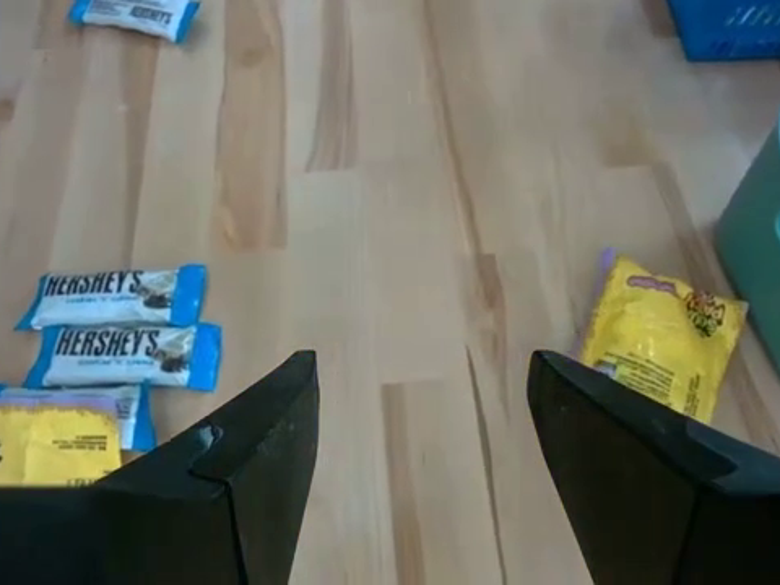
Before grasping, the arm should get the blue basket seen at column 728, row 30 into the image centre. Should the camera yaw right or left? right
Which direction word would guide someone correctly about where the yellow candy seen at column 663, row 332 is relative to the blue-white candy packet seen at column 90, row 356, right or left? right
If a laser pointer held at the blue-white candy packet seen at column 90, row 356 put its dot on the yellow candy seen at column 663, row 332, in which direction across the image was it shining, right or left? right
